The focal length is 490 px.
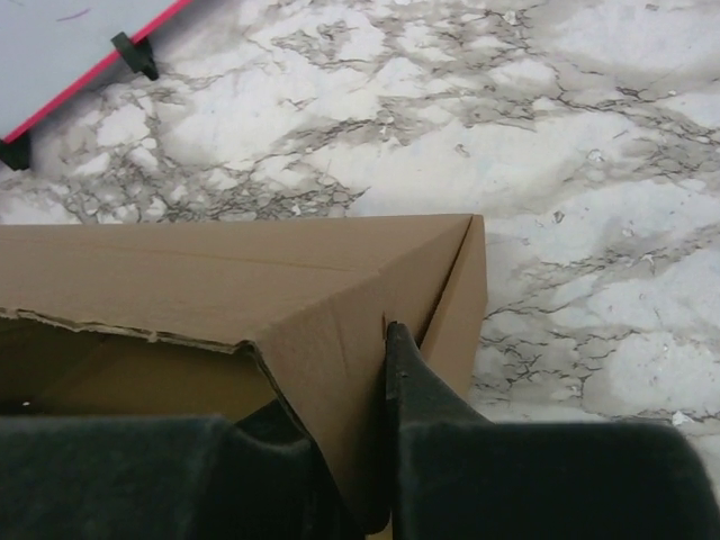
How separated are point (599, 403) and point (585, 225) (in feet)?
0.349

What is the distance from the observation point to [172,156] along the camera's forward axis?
0.422 m

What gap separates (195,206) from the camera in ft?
1.322

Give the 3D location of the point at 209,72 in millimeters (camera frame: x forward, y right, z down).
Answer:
(427, -127, -168)

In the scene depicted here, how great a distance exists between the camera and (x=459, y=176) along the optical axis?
32.7cm

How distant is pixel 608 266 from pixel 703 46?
0.151 meters

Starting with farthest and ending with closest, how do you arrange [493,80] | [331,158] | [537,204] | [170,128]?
[170,128] > [331,158] > [493,80] > [537,204]

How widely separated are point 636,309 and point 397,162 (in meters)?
0.182

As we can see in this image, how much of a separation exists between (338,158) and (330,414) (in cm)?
30.3

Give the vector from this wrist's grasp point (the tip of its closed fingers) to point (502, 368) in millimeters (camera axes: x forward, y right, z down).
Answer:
(143, 81, 40)

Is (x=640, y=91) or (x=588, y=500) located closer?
(x=588, y=500)

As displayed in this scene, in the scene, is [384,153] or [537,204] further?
[384,153]

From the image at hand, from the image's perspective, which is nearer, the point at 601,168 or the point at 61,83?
the point at 601,168

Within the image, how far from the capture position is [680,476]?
29mm

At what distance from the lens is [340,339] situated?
103mm

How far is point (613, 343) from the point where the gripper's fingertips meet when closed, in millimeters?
189

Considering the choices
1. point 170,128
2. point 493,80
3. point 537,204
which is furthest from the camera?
point 170,128

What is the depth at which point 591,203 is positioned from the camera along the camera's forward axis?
29.2 cm

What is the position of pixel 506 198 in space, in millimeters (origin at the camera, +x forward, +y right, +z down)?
(312, 96, -46)

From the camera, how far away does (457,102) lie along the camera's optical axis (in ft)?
1.108

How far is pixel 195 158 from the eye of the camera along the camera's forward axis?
1.355 feet

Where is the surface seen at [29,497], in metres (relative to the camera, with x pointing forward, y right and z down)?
(0.032, -0.021, 0.014)

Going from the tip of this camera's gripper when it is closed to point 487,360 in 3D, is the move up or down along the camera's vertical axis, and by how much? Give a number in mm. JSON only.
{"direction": "down", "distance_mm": 36}

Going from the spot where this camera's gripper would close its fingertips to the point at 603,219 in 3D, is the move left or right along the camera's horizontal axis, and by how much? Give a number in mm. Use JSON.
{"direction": "right", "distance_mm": 143}

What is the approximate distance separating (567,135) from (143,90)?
36.6 centimetres

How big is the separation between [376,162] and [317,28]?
0.434ft

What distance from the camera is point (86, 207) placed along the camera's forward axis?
447 mm
